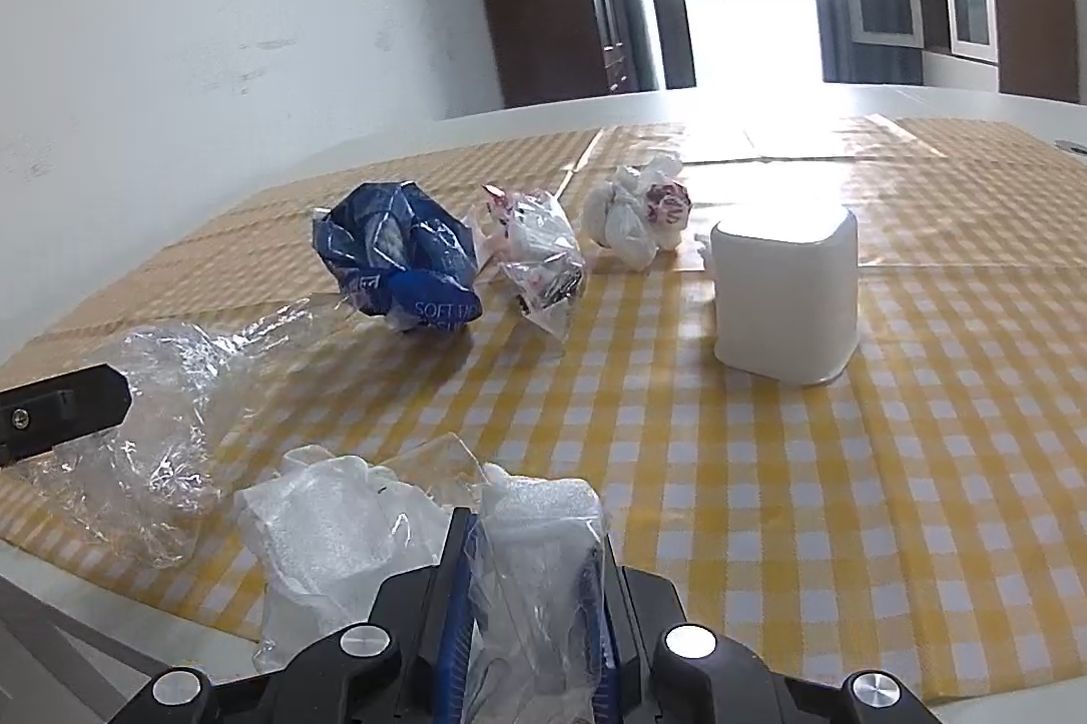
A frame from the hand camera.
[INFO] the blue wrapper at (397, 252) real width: 6.6 centimeters
